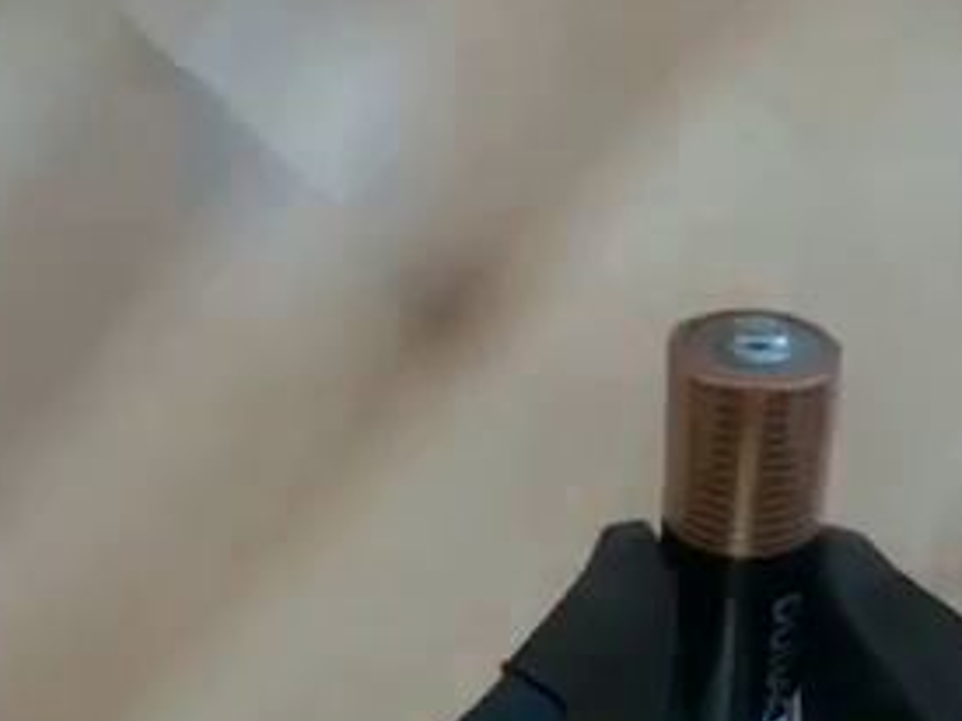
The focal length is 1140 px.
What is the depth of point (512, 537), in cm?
20.0
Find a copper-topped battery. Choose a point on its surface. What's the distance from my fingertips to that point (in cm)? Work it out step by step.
Where the fingertips would meet: at (737, 601), depth: about 11.0 cm
Copper-topped battery: at (750, 355), depth: about 9.2 cm
Forward = object depth - fingertip depth = 9.2 - 11.0 = -1.8 cm
Right of the fingertips: about -0.1 cm
Down from the fingertips: about -2.3 cm
Straight-line distance = sqrt(forward^2 + right^2 + down^2) = sqrt((-1.8)^2 + (-0.1)^2 + (-2.3)^2) = 2.9 cm
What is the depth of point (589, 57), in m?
0.192
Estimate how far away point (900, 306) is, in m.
0.203
